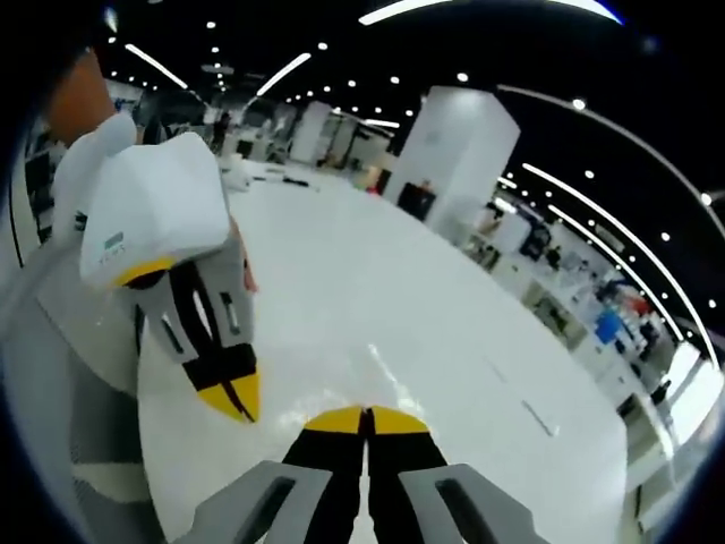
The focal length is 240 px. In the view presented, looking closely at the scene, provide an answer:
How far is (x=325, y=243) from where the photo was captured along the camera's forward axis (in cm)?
54.9

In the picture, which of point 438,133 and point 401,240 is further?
point 438,133

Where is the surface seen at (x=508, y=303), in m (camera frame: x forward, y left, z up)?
(0.731, -0.506, -0.061)

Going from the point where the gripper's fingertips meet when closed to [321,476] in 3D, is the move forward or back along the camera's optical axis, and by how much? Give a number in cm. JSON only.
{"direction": "back", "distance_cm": 8.1}

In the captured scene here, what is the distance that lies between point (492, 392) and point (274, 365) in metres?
0.35

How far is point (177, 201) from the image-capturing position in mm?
71

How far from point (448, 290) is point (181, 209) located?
1.981 feet

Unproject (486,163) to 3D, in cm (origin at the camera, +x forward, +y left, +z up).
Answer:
(188.8, -119.3, 118.7)

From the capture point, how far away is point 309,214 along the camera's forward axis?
2.153 feet

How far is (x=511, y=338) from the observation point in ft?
1.76

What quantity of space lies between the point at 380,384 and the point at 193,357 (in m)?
0.23

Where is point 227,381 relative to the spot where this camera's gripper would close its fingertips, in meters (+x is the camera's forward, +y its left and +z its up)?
(0.010, 0.106, -0.011)

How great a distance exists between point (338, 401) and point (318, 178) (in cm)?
107.9

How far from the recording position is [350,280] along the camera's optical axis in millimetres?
464

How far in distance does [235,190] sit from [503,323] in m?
0.88

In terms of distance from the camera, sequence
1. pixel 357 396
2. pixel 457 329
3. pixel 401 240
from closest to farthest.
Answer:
pixel 357 396, pixel 457 329, pixel 401 240

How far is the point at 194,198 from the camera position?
0.08m

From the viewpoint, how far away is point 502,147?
6.084ft

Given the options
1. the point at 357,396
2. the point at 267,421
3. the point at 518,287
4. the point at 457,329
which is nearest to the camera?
the point at 267,421

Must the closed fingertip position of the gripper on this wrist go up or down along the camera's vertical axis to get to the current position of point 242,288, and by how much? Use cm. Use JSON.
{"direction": "up", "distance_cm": 5.4}

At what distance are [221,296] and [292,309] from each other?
8.69 inches

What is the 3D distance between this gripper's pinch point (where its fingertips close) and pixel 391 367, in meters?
0.21

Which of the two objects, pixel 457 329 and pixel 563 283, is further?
pixel 563 283

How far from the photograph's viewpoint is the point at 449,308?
525mm

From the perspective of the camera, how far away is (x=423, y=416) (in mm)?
272

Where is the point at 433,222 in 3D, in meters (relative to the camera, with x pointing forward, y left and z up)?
(2.045, -0.627, 0.569)

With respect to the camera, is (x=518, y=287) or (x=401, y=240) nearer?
(x=401, y=240)
